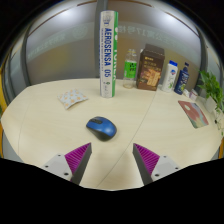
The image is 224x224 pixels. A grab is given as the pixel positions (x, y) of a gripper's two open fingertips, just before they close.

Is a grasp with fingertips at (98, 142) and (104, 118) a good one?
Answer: Yes

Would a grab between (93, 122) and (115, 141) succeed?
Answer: No

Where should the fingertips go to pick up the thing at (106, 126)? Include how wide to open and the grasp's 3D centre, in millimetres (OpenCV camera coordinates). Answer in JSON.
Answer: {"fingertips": [[88, 135], [116, 125]], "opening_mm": 88, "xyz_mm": [-27, 54, 247]}

